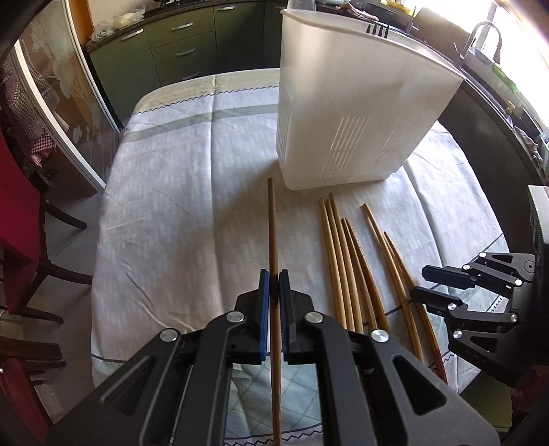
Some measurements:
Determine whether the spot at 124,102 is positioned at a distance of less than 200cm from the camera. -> Yes.
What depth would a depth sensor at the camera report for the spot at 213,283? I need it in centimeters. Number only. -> 17.2
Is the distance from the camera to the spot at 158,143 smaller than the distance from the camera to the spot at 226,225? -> No.
